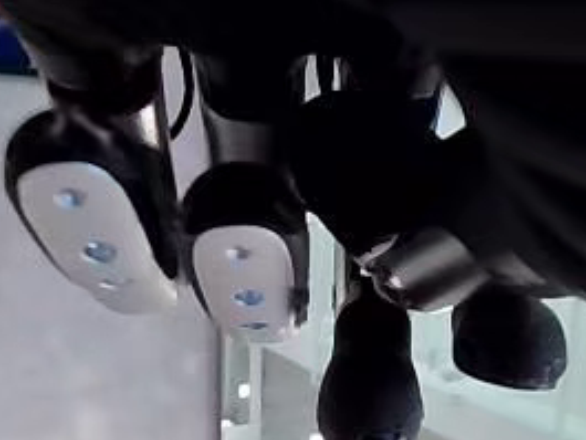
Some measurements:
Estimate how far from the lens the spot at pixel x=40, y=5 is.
Around 8.0 centimeters.
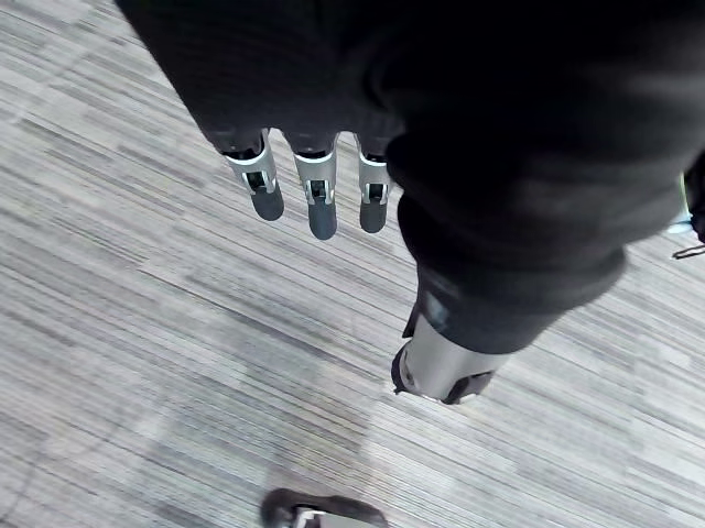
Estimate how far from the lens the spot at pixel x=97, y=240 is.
Around 50.0 centimeters.
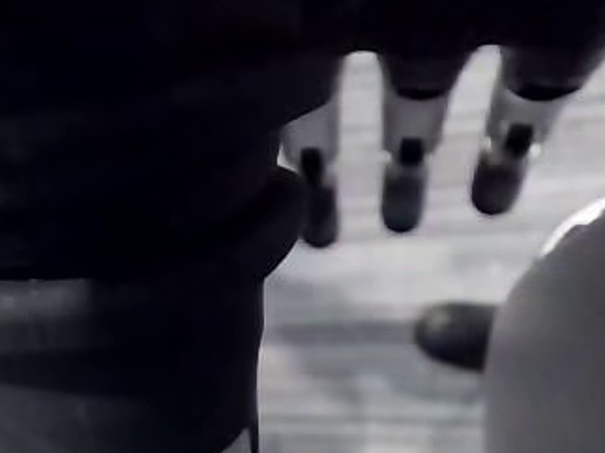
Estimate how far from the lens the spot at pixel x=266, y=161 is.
Around 6.3 centimeters.
